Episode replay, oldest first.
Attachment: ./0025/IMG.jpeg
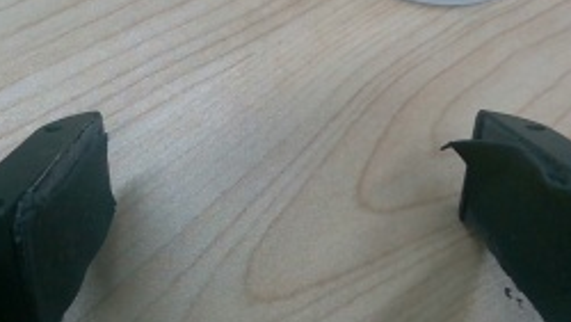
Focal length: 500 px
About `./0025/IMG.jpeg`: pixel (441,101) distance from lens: 12 centimetres
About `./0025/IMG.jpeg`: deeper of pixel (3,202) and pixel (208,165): Pixel (208,165)
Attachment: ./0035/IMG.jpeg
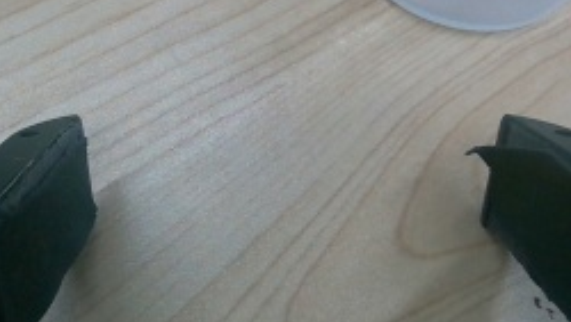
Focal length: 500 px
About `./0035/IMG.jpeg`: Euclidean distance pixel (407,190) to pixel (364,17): 5 centimetres
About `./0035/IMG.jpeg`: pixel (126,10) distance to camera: 12 centimetres
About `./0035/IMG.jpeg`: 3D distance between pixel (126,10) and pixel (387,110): 7 centimetres
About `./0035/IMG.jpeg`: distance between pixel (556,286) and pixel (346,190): 4 centimetres
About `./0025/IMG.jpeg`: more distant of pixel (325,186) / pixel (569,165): Pixel (325,186)
